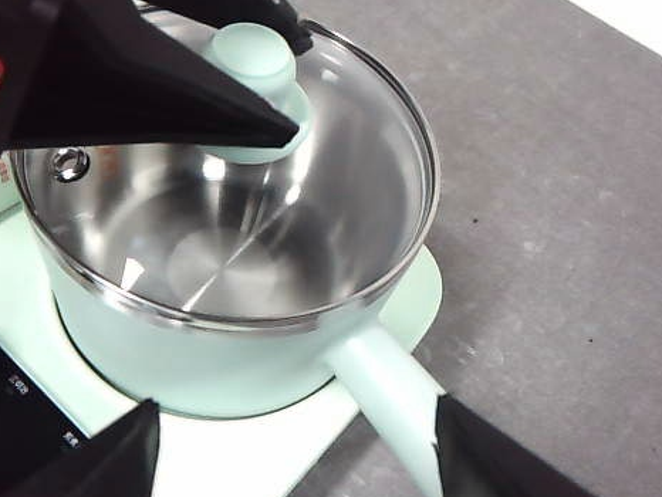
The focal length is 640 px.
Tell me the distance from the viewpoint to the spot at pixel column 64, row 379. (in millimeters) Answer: 264 millimeters
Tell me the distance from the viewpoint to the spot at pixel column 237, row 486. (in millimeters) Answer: 256 millimeters
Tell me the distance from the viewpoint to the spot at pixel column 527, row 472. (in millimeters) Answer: 91 millimeters
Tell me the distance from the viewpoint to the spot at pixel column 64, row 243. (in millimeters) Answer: 221 millimeters
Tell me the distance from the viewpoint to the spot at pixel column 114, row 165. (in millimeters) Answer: 263 millimeters
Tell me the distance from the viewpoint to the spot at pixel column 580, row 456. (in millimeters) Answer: 358 millimeters
